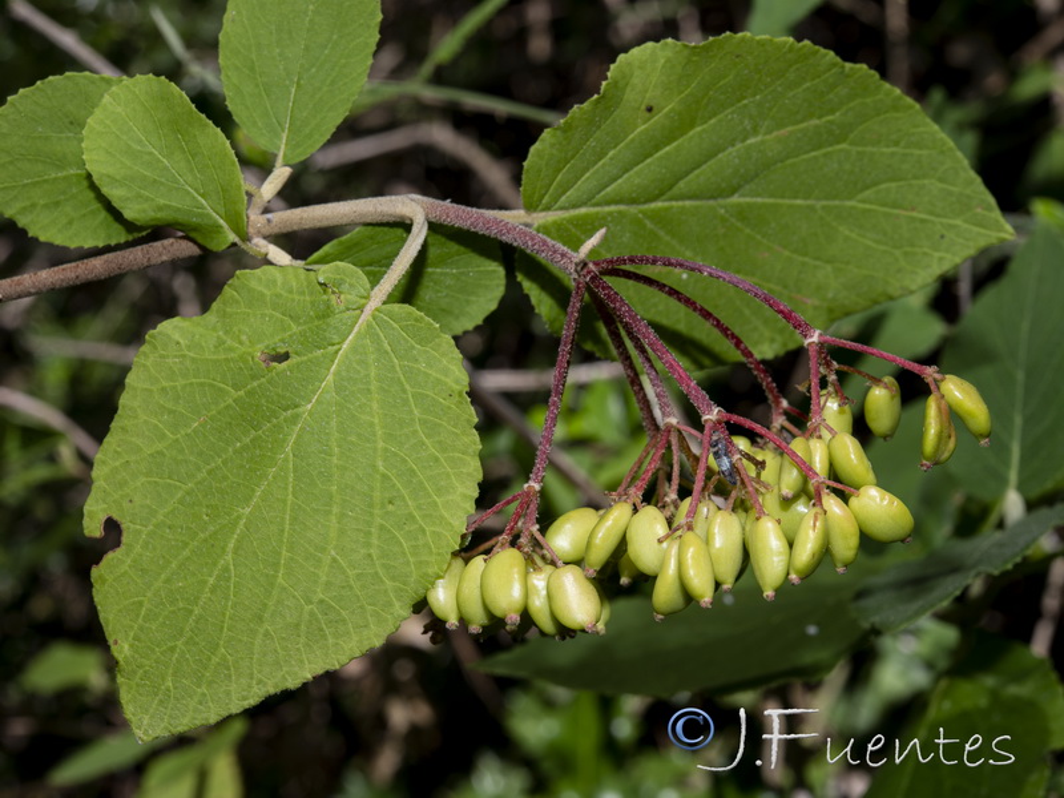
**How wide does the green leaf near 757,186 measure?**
3.8 cm

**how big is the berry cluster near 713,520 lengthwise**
6.1 cm

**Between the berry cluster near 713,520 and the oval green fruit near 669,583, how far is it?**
0.8 cm

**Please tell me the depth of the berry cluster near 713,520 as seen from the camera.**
16.9 cm

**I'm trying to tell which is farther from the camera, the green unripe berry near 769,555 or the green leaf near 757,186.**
the green leaf

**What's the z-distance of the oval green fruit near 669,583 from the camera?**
16.7 cm

